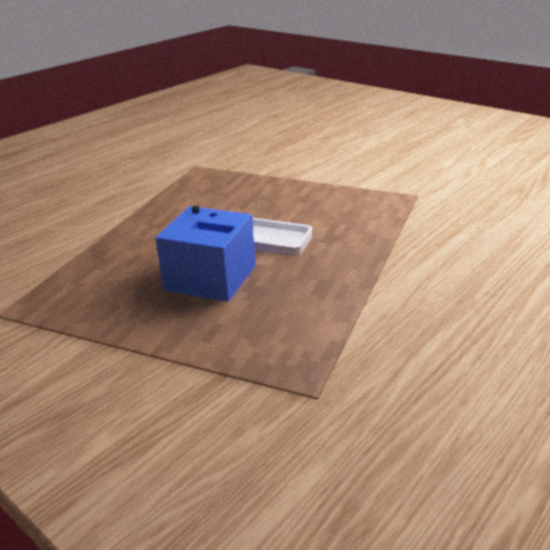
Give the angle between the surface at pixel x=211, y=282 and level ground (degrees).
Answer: 90
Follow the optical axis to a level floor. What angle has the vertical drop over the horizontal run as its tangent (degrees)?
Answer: 32
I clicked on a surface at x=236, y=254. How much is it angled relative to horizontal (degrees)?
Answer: 90
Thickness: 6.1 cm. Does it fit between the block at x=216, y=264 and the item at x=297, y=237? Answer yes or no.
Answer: no
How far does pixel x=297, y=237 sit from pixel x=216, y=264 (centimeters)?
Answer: 15.6
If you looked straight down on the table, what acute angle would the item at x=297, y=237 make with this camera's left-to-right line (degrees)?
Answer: 20
